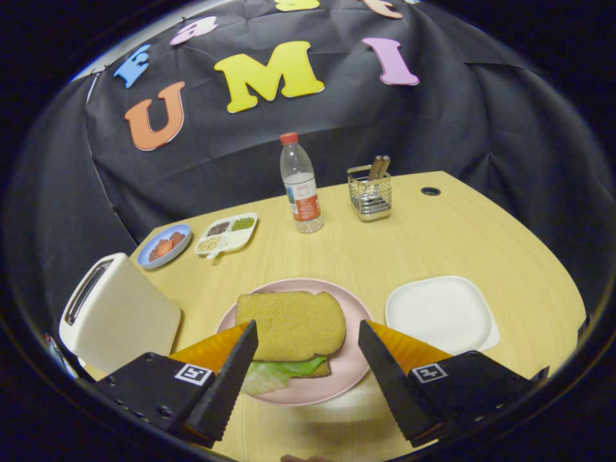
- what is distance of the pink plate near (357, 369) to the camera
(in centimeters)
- 17.3 cm
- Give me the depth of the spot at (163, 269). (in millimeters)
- 429 mm
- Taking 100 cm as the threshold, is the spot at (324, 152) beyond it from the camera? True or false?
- False
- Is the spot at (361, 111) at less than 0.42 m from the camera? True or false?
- False
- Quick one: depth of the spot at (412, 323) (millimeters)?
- 208 mm
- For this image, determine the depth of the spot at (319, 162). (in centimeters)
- 72.6 cm
